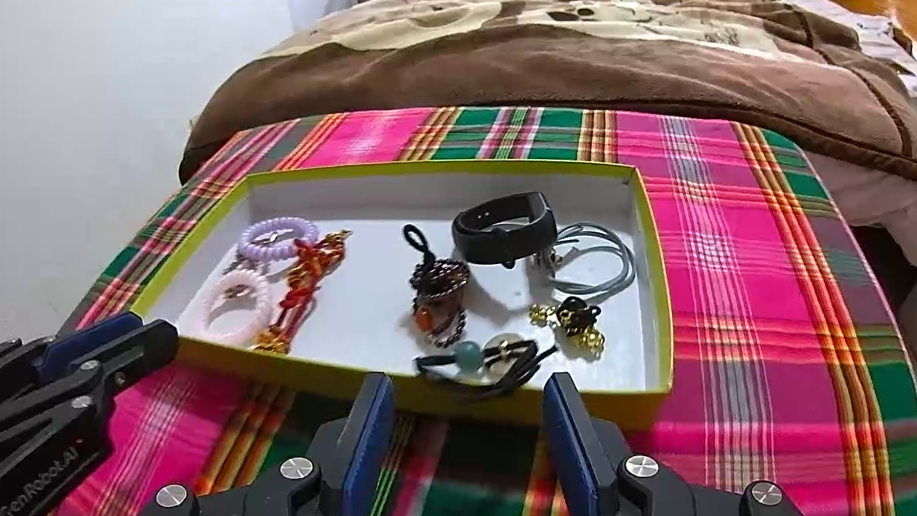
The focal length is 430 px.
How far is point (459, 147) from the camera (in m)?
0.339
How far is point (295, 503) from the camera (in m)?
0.068
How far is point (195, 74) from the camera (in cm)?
133.3
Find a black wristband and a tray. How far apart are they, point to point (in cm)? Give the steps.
Black wristband: pixel (481, 240), depth ≈ 20.5 cm
Tray: pixel (360, 329), depth ≈ 21.3 cm
Offset across the image ≈ 7.5 cm
Depth offset = 21.3 − 20.5 = 0.8 cm
Straight-line distance = √(offset across the image² + depth offset²) = √(7.5² + 0.8²) = 7.5 cm
